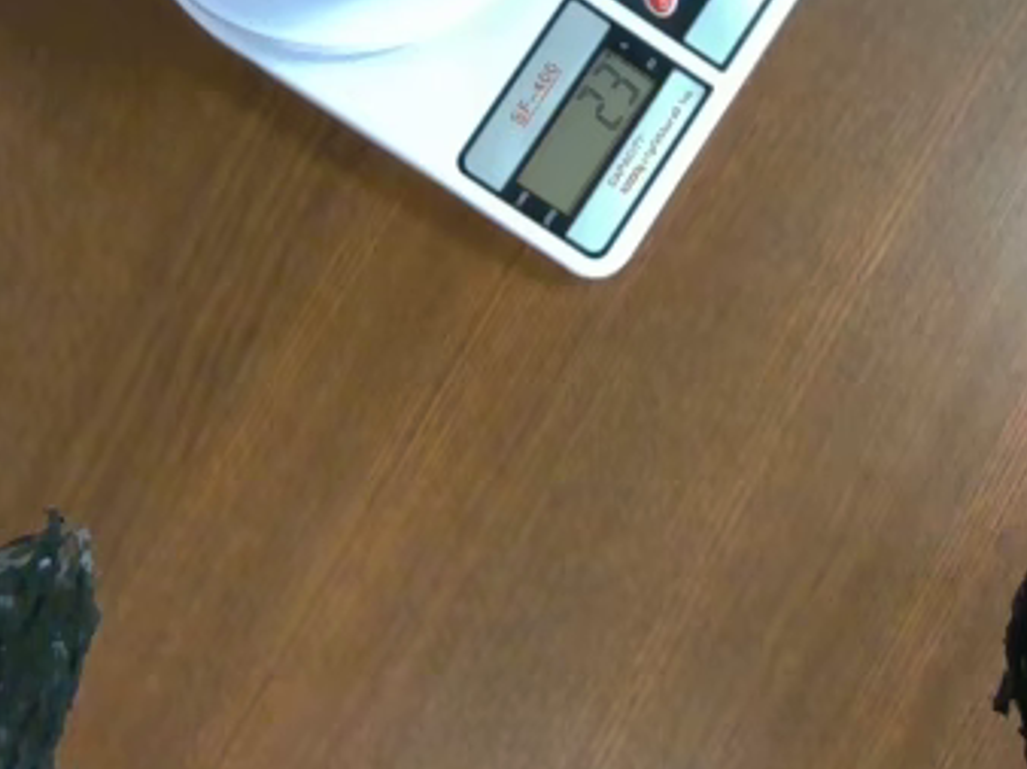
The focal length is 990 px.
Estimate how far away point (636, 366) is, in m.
0.325
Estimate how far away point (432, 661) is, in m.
0.316
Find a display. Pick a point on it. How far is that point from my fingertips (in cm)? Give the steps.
Where the fingertips would meet: at (556, 600), depth ≈ 9.5 cm
Display: at (603, 110), depth ≈ 31.5 cm
Ahead = object depth − fingertip depth = 31.5 − 9.5 = 22.0 cm
Right of the fingertips ≈ 1.3 cm
Down from the fingertips ≈ -7.8 cm
Straight-line distance = √(ahead² + right² + down²) = √(22.0² + 1.3² + (-7.8)²) = 23.4 cm
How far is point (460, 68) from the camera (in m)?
0.312
